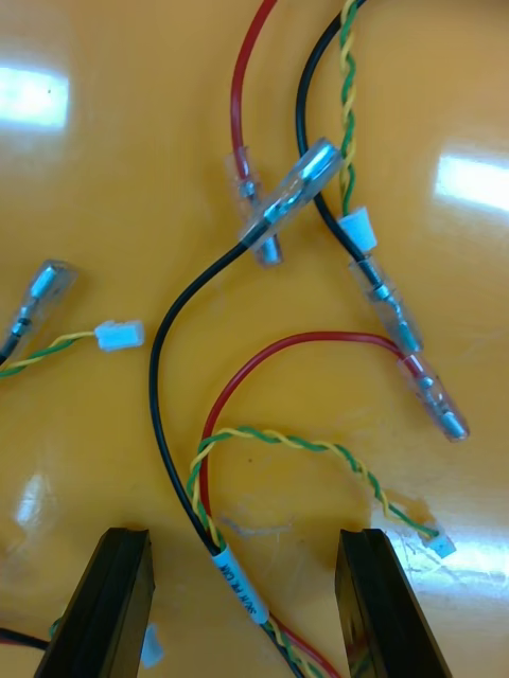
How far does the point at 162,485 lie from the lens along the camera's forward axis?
98mm

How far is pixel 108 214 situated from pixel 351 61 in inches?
2.09

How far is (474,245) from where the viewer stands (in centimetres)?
8.7

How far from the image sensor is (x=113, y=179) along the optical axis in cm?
8.1

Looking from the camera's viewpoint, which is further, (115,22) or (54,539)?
(54,539)

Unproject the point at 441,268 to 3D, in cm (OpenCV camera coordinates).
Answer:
(4.1, -1.5, 8.8)

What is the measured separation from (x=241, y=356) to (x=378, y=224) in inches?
1.55

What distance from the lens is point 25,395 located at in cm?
9.1

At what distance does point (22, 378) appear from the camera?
0.09 meters

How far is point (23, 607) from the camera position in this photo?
0.10m

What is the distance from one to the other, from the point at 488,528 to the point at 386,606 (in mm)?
44

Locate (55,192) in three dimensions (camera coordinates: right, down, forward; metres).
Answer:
(-0.037, -0.029, 0.081)

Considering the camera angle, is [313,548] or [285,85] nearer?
[285,85]

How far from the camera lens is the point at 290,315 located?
0.09 meters

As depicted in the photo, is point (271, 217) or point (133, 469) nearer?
point (271, 217)

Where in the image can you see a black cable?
(156, 358)

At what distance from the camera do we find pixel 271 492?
0.10m

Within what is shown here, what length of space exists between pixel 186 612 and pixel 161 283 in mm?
85
